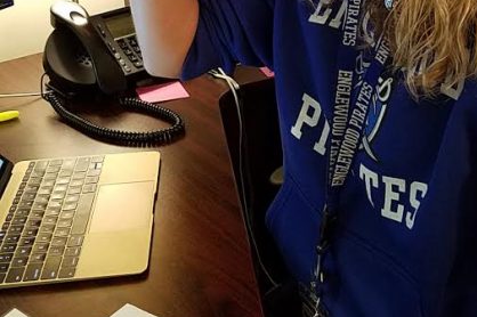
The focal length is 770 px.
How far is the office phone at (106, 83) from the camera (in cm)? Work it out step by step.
Edges: (58, 2), (141, 148)
Actual size across the view: about 27.3 cm
Size in pixels = sqrt((141 - 58)^2 + (148 - 2)^2) = 168 px
Depth = focal length * actual size / size in pixels = 770 * 27.3 / 168 = 125.1 cm
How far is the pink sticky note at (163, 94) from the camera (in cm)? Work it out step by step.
Edges: (138, 97), (186, 89)
Actual size across the view: about 8.0 cm
Size in pixels = sqrt((186 - 138)^2 + (97 - 89)^2) = 49 px
Depth = focal length * actual size / size in pixels = 770 * 8.0 / 49 = 125.7 cm
